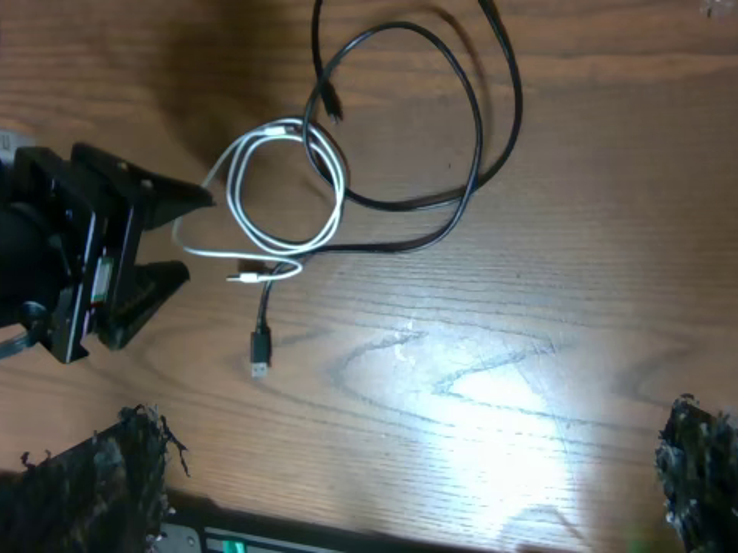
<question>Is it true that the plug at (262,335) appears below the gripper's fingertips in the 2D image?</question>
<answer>No.</answer>
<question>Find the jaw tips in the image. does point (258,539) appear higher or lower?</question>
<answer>Lower.</answer>
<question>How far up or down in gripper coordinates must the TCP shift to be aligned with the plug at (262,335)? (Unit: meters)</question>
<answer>Down 0.159 m.</answer>
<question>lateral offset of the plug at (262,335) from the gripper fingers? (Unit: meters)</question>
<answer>Left 0.122 m.</answer>
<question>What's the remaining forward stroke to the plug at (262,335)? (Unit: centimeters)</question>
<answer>30.2 cm.</answer>
